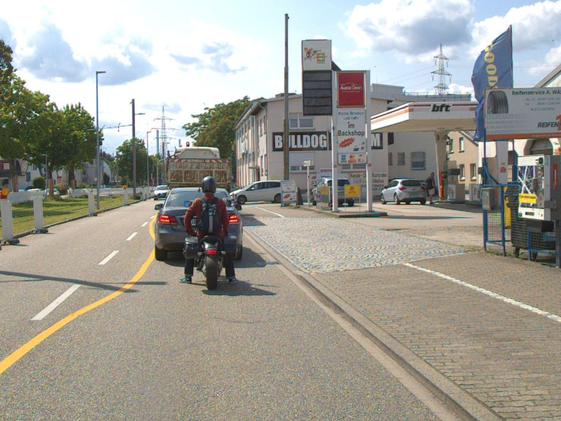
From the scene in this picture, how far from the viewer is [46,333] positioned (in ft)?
24.6

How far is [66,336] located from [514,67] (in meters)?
19.6

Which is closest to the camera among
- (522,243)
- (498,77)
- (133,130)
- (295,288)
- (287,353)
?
(287,353)

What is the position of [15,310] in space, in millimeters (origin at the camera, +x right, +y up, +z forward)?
(-3314, -1204, 8900)

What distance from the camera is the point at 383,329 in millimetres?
7700

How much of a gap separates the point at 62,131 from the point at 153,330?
7384cm

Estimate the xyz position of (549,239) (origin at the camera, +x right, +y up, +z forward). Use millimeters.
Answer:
(4983, -514, 13892)

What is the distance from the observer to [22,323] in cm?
805

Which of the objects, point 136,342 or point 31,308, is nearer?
point 136,342

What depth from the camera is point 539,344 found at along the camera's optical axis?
6.86 m

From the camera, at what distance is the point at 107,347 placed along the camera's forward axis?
6919 mm

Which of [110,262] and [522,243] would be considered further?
[110,262]

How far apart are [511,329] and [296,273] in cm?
585

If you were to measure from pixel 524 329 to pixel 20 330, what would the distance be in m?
5.25

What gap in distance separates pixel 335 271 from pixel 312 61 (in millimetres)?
20743

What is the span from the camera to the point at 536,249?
13.2m

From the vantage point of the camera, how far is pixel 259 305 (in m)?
9.59

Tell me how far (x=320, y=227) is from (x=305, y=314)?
15.6m

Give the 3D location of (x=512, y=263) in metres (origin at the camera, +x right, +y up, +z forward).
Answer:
(4.01, -0.87, 12.90)

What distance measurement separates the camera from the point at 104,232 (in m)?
24.1

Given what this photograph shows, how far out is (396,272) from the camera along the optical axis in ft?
40.3

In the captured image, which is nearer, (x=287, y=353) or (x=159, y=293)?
(x=287, y=353)

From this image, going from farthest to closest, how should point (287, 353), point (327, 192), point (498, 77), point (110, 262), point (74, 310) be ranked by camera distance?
point (327, 192), point (498, 77), point (110, 262), point (74, 310), point (287, 353)
